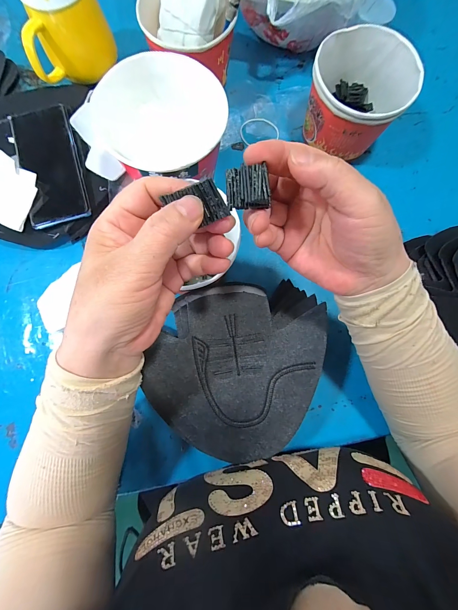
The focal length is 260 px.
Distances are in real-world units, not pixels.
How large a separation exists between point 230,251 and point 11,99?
1.370 ft

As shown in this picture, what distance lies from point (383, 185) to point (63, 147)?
42.8 centimetres

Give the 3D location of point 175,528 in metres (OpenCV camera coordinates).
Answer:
(-0.040, 0.169, 0.195)

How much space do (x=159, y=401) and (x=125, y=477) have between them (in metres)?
0.126

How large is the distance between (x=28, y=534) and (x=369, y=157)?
0.559 meters

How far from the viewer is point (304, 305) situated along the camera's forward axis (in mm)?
275

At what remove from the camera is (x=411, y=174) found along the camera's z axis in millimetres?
367

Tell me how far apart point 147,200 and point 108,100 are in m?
0.190

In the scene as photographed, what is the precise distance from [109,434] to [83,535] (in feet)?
0.307

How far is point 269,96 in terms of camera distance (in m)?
0.381

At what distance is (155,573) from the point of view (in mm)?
173

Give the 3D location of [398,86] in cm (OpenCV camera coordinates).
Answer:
(20.5, -26.4, 31.3)

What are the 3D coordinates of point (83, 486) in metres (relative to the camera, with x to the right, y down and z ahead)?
(-0.118, 0.148, 0.211)

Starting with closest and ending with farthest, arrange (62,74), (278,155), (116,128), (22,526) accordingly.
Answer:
(278,155) < (22,526) < (116,128) < (62,74)

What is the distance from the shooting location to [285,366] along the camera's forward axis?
262 millimetres

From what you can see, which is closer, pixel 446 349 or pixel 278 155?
pixel 278 155

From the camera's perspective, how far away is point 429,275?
303 millimetres

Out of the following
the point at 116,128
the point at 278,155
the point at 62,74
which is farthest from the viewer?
the point at 62,74

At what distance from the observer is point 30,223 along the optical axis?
0.318 meters

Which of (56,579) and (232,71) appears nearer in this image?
(56,579)

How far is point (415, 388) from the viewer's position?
227 millimetres

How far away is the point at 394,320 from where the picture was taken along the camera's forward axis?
0.203 meters

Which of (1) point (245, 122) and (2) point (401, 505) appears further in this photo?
(1) point (245, 122)
